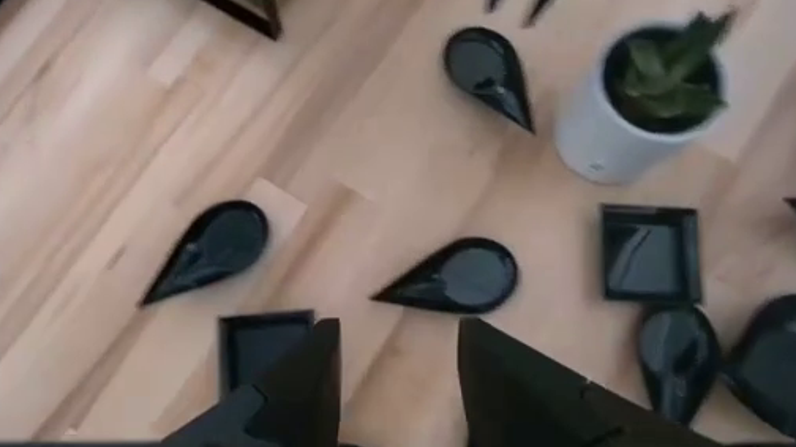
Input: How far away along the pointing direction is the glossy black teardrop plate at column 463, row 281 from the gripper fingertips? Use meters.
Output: About 0.204 meters.
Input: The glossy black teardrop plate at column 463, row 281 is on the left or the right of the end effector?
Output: Looks like right.
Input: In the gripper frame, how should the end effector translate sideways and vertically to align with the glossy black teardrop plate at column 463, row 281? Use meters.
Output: The gripper should go 0.057 meters to the right and 0.071 meters down.
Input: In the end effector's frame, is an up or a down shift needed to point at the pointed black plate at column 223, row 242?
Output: In gripper coordinates, the vertical direction toward the pointed black plate at column 223, row 242 is down.
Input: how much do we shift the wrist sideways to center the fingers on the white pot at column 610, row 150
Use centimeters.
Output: Probably 14.1 centimeters to the right.
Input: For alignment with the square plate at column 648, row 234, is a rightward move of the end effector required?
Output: Yep
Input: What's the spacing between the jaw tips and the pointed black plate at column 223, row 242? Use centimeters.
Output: The pointed black plate at column 223, row 242 is 25.0 centimeters away.
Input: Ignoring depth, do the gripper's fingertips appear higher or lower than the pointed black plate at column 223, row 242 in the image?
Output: In the image, the gripper's fingertips appear lower than the pointed black plate at column 223, row 242.
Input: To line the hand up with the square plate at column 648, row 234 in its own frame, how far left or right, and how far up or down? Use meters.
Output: To center the square plate at column 648, row 234 on the tool axis, the gripper moves 0.179 meters to the right and 0.044 meters down.
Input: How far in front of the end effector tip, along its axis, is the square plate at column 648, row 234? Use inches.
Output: Something like 8.6 inches.
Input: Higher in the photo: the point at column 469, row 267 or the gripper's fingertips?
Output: In the photo, the point at column 469, row 267 appears higher than the gripper's fingertips.
